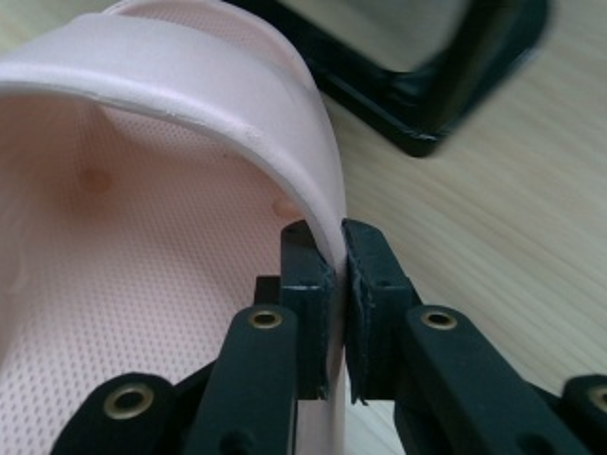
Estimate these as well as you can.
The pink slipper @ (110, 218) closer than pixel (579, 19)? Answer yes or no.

yes

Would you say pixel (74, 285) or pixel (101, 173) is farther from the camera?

pixel (101, 173)

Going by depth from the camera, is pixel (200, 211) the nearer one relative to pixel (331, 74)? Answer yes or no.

yes

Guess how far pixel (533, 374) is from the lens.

15.6 centimetres

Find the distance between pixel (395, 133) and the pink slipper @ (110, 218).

13.4 centimetres

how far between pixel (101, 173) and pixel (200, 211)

4.1 centimetres

